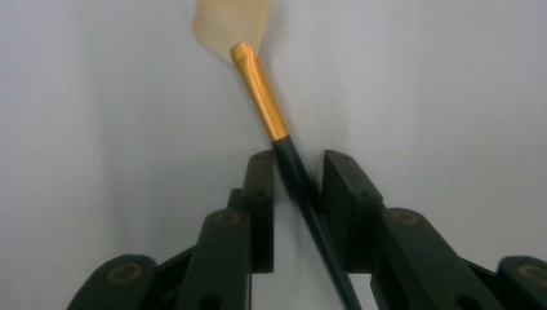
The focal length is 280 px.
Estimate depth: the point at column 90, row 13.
101 millimetres.

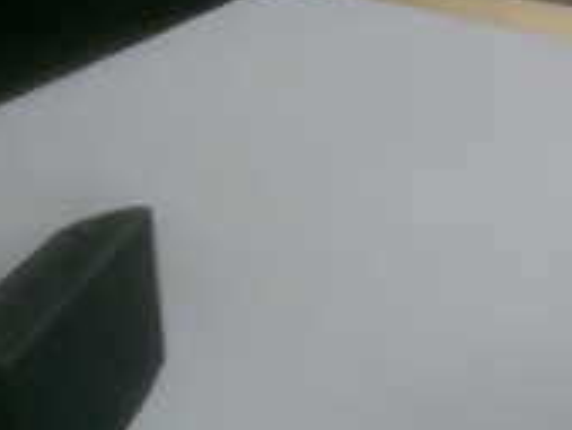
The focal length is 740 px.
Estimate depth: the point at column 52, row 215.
400 millimetres.

